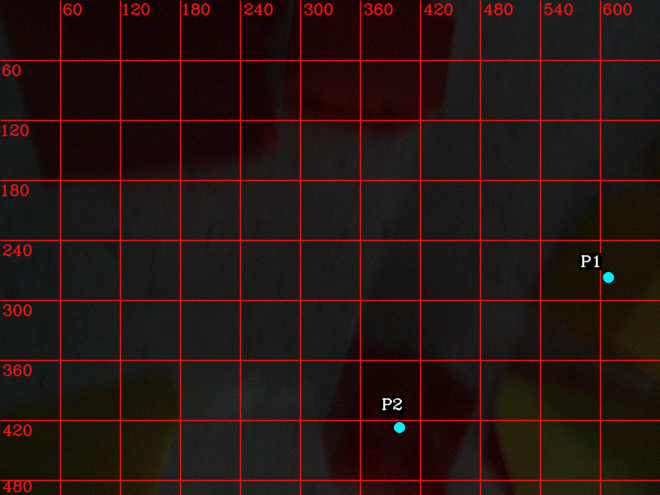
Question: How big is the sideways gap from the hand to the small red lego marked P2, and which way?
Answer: 0.015 m to the right

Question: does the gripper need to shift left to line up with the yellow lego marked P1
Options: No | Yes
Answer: No

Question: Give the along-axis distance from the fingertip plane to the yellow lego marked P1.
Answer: 0.021 m

